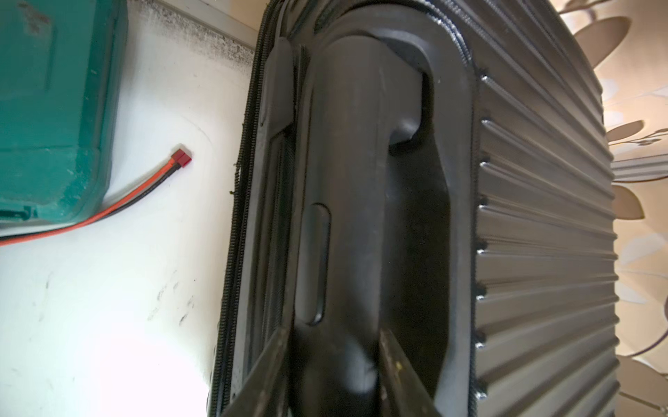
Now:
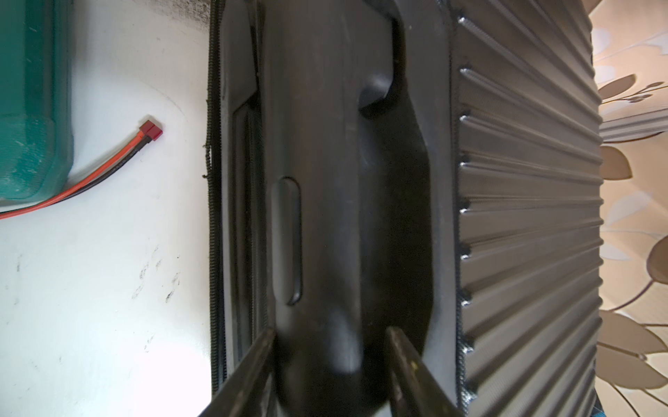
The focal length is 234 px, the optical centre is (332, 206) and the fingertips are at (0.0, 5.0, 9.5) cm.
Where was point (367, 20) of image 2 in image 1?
[401, 73]
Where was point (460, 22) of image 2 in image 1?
[483, 80]
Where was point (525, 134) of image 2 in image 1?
[542, 184]
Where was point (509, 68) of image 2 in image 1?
[525, 122]
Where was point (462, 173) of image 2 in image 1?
[481, 215]
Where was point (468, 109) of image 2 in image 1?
[487, 156]
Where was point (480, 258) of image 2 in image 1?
[496, 300]
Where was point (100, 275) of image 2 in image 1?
[120, 295]
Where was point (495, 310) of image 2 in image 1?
[510, 356]
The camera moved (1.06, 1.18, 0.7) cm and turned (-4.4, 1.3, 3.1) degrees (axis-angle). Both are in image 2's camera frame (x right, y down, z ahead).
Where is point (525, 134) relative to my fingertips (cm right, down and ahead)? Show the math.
Same point in image 1: (542, 184)
Lens distortion: small, but non-square pixels can throw off triangulation
Depth by eye ≈ 15.1 cm
Right of the camera ≈ 12.5 cm
Down from the camera ≈ -4.4 cm
From the fingertips = (right, down, depth) − fingertips = (12.5, -4.4, 15.1) − (0.0, 5.0, 9.5) = (12.5, -9.4, 5.6) cm
Would closing now pinch that exact spot? no
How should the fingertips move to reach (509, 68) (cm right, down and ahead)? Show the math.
Same point in image 1: (525, 122)
Lens distortion: small, but non-square pixels can throw off triangulation
Depth by eye ≈ 14.1 cm
Right of the camera ≈ 10.7 cm
Down from the camera ≈ -7.8 cm
From the fingertips = (right, down, depth) − fingertips = (10.7, -7.8, 14.1) − (0.0, 5.0, 9.5) = (10.7, -12.8, 4.6) cm
Would closing now pinch that exact spot? no
